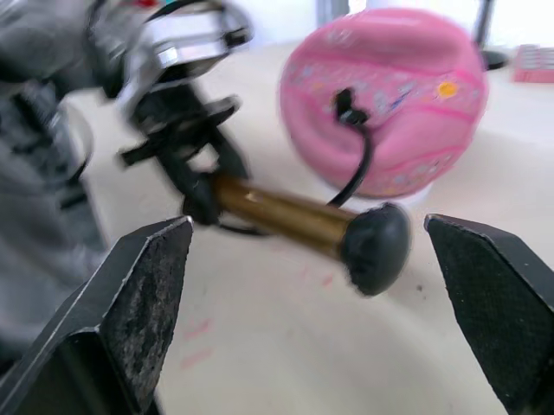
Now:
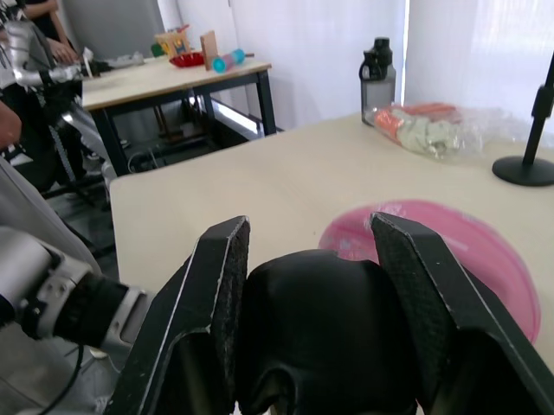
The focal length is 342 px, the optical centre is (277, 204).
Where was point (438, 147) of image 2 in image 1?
hidden
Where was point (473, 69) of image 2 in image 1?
out of view
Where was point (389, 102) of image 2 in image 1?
[347, 16]
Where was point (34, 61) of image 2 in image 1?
out of view
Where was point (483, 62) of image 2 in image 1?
out of view
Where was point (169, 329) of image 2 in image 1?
on the gripper
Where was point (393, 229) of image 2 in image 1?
on the gripper
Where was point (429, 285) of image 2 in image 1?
on the gripper
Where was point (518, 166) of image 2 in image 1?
hidden
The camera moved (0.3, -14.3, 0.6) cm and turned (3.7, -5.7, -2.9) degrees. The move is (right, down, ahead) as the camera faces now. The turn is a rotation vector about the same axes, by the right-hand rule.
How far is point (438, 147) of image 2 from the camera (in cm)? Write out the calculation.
Same point in image 1: hidden, so can't triangulate
Depth by eye ≈ 63.6 cm
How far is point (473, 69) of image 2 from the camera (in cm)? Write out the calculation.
Same point in image 1: out of view, so can't triangulate
Depth by eye ≈ 75.4 cm
